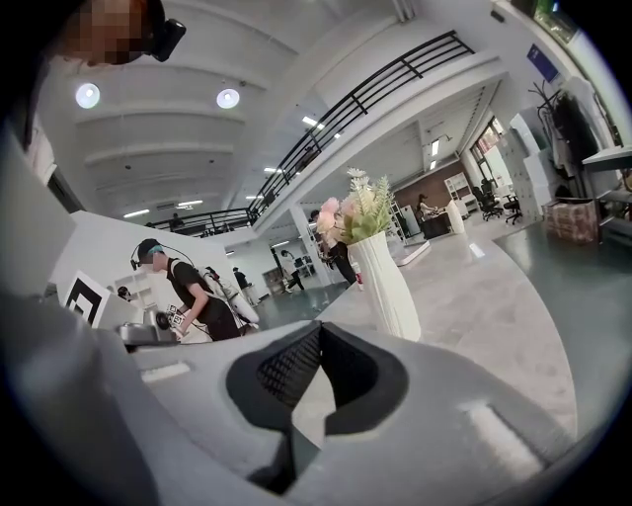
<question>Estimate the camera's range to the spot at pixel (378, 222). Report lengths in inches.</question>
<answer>9.8</answer>
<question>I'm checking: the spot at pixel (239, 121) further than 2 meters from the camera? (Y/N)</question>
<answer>Y.</answer>
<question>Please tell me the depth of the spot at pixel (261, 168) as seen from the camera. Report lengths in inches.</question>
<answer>205.5</answer>
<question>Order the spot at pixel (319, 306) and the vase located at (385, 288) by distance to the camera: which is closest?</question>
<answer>vase located at (385, 288)</answer>
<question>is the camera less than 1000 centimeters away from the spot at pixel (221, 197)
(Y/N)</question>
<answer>Y.</answer>
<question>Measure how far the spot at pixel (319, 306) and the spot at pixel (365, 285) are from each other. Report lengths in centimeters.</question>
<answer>272.9</answer>
